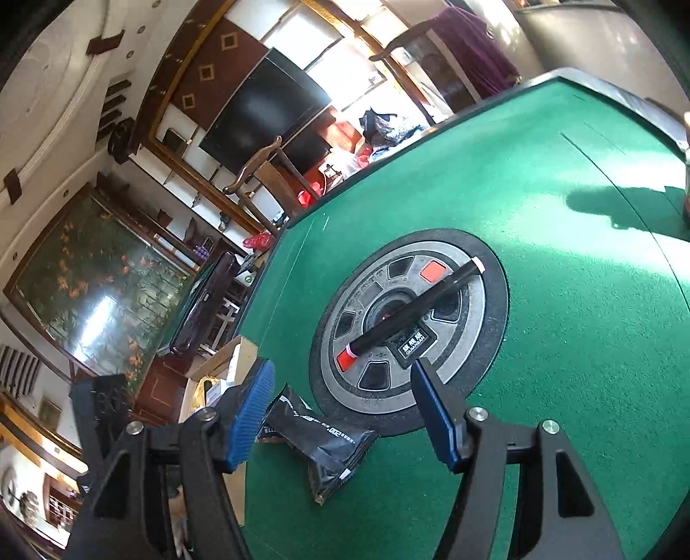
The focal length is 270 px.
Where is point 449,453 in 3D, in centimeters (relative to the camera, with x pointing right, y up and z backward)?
(3.1, -4.7, -6.3)

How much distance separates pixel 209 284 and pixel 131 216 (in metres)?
2.307

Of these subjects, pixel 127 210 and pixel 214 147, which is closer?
pixel 214 147

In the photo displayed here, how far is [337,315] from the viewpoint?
330 millimetres

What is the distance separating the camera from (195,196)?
2.709 meters

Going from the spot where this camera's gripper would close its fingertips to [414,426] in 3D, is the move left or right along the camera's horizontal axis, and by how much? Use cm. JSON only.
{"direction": "right", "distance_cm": 5.3}

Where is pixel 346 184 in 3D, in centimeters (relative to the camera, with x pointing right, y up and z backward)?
(1.1, 26.6, -61.8)

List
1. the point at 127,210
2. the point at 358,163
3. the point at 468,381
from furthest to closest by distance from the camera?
the point at 127,210 > the point at 358,163 > the point at 468,381

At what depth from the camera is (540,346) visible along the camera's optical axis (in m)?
0.140

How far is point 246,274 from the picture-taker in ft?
10.374

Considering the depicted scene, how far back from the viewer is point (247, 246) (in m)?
2.901

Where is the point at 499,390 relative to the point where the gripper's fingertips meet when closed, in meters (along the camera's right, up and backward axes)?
(0.104, -0.029, -0.017)

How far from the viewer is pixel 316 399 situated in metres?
0.268

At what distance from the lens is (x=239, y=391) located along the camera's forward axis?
89mm

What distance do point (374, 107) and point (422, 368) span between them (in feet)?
6.051

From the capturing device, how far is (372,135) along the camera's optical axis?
5.508 feet

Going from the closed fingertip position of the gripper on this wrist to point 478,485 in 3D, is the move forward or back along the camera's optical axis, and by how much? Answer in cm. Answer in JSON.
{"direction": "back", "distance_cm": 8.4}

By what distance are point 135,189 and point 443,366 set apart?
4.192 meters

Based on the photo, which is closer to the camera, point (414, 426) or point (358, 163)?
point (414, 426)

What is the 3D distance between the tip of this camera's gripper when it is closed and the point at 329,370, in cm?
16.0

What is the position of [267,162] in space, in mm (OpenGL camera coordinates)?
(-339, 590, -1071)

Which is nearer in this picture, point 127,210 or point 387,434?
point 387,434

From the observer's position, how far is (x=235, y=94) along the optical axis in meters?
1.649

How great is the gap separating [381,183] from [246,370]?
0.416m

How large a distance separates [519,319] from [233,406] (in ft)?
0.615

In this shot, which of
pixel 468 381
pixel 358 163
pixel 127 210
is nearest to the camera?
pixel 468 381

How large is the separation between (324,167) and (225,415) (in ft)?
8.113
